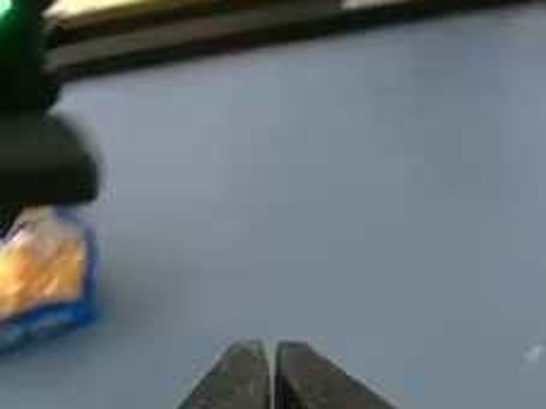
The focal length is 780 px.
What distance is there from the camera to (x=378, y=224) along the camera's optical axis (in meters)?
0.439

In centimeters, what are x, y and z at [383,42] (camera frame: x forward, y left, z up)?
(55.9, -7.5, 11.3)

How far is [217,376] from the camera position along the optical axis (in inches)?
3.60

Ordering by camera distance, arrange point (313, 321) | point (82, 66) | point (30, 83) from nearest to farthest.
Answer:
point (30, 83)
point (313, 321)
point (82, 66)

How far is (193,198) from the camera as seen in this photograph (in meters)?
0.487

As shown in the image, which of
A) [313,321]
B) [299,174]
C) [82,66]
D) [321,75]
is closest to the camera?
[313,321]

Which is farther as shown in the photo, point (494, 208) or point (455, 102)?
point (455, 102)

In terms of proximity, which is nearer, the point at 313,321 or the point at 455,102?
the point at 313,321

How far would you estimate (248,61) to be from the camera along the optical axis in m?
0.578

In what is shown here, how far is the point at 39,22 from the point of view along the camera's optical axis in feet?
1.066

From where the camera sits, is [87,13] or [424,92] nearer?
[424,92]

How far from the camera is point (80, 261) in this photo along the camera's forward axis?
1.358ft

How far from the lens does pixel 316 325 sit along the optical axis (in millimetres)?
399

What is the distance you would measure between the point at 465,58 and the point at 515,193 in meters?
0.127

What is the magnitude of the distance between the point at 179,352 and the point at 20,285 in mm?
92

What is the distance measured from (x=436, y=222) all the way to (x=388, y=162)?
2.27 inches

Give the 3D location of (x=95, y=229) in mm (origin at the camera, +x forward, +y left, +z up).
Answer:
(484, 113, -16)

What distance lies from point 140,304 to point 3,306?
75 millimetres

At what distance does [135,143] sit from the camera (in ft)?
1.762

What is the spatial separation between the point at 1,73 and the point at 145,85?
26.8cm

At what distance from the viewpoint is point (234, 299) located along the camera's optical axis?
0.423 m

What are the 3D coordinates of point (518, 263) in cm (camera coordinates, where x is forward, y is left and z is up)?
(40.1, -12.1, -3.0)

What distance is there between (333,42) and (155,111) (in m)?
0.137
